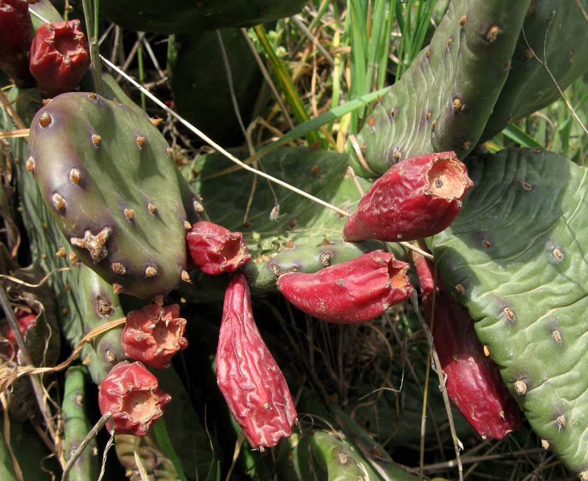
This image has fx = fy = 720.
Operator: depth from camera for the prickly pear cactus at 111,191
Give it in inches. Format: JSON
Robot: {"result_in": 6.3}
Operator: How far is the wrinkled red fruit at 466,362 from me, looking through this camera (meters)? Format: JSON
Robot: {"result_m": 0.182}
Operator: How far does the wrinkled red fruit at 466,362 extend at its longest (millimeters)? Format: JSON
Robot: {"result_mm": 51}
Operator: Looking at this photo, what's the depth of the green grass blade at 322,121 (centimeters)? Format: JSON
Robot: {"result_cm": 22.8}
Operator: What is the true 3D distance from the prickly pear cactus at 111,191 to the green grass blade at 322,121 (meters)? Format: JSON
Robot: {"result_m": 0.088}
